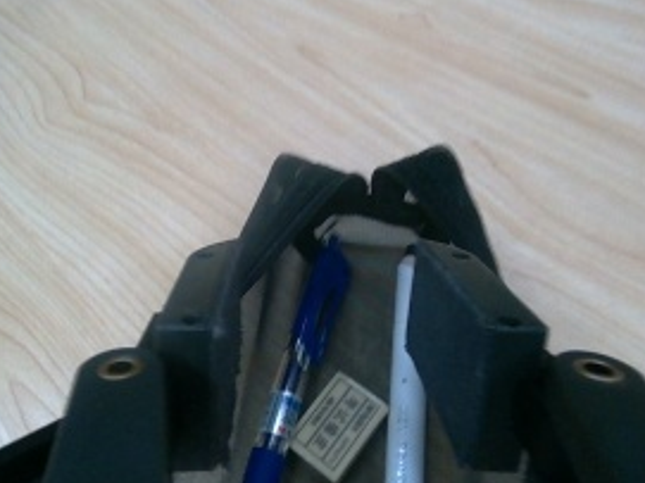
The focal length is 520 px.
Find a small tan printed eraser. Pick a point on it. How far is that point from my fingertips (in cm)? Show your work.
Where the fingertips would meet: at (316, 291), depth ≈ 11.2 cm
Small tan printed eraser: at (341, 427), depth ≈ 18.0 cm
Ahead = object depth - fingertip depth = 18.0 - 11.2 = 6.8 cm
Right of the fingertips ≈ 1.4 cm
Down from the fingertips ≈ 5.1 cm
Total distance = √(ahead² + right² + down²) = √(6.8² + 1.4² + 5.1²) = 8.6 cm
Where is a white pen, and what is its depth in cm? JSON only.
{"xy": [403, 429], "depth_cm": 17.8}
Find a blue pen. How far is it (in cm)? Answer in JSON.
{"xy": [296, 369], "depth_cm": 19.1}
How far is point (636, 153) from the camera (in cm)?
23.1
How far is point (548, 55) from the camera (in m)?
0.27
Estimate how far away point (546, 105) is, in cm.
25.2
